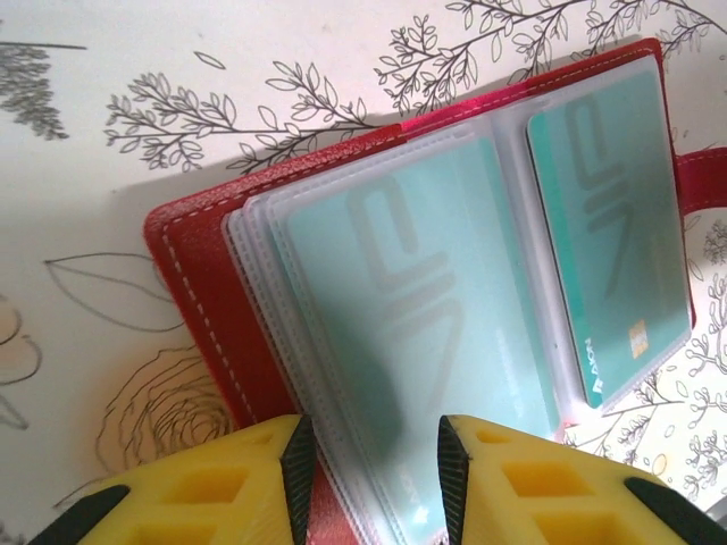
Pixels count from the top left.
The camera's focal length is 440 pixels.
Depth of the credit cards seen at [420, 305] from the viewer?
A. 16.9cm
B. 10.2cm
B.
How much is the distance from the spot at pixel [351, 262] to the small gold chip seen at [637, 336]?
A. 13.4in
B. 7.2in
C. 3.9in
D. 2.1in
C.
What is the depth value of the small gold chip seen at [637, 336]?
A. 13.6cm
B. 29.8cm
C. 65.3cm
A.
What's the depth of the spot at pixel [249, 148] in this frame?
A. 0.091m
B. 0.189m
A.
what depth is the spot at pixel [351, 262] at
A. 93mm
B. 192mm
A.
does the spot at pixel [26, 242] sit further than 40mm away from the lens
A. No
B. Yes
B.
